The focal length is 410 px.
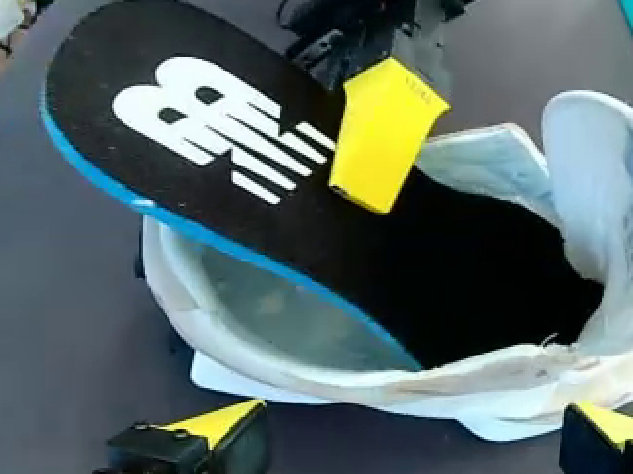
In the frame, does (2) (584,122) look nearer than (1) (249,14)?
Yes

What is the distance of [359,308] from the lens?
107 mm

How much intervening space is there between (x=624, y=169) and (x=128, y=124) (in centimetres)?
12.2

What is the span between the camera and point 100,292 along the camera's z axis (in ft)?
0.700

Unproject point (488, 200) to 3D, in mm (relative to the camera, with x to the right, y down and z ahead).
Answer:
(63, -14, 143)

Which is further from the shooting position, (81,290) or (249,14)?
(249,14)

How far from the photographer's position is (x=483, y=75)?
292 millimetres

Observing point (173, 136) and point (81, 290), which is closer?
point (173, 136)

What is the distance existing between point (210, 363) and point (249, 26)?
25.2 centimetres

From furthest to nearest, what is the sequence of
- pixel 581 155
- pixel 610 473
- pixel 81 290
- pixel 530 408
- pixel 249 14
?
1. pixel 249 14
2. pixel 81 290
3. pixel 530 408
4. pixel 581 155
5. pixel 610 473

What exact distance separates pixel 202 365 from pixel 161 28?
5.67 inches

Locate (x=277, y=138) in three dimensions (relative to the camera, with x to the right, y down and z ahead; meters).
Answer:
(-0.010, -0.024, 0.100)

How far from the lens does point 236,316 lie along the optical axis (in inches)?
4.84

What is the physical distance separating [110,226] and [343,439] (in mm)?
178

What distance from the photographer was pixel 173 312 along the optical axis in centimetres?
11.6

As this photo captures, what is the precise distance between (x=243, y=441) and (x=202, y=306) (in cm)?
3.9

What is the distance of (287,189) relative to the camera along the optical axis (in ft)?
0.325

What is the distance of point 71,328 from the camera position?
0.671 ft

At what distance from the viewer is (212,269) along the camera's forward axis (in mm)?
120

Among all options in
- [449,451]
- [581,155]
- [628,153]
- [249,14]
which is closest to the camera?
[628,153]

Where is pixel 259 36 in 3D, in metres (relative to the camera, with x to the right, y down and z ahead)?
(-0.051, -0.154, 0.294)

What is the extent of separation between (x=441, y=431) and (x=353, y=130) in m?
0.163

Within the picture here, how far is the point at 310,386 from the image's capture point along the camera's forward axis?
0.120 metres
